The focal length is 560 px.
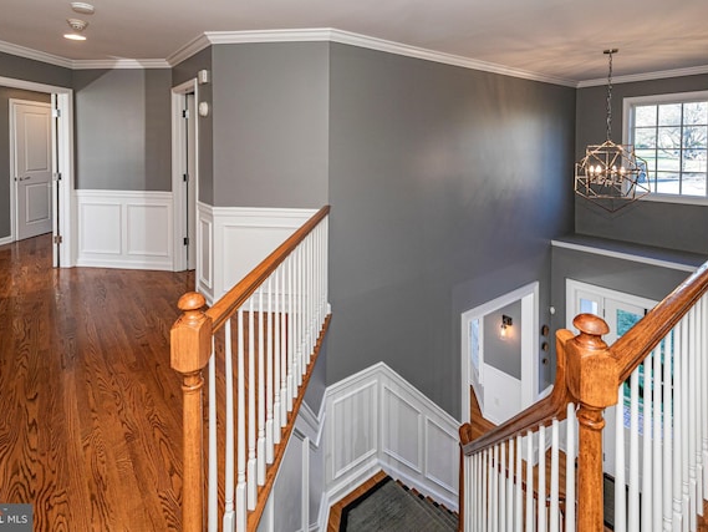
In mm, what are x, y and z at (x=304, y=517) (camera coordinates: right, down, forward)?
(-299, 1510, 3347)

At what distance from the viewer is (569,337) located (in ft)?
4.35

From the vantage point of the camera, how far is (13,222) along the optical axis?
293 inches

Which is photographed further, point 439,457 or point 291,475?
point 439,457

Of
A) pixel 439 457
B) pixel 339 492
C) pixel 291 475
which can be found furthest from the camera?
pixel 439 457

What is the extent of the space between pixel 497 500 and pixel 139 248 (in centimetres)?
488

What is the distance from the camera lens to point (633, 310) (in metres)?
6.75

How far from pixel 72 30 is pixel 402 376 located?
4.07 metres

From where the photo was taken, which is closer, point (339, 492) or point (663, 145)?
point (339, 492)

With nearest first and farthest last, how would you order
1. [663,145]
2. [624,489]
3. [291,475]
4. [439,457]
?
[624,489] < [291,475] < [439,457] < [663,145]

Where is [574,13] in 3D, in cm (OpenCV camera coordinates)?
(153, -175, 389)

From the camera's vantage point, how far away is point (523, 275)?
683cm

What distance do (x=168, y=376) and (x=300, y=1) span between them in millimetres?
2483

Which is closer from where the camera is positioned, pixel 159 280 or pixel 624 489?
pixel 624 489

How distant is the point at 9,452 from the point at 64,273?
3839 millimetres

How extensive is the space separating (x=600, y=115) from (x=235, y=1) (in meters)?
5.21

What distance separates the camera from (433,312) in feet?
18.1

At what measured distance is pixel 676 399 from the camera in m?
1.71

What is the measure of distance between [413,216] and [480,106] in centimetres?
147

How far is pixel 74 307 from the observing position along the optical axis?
466 centimetres

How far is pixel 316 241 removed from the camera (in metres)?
3.92

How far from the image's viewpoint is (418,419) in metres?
5.41

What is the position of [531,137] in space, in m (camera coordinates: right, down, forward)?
(2.07, -1.49, 6.54)
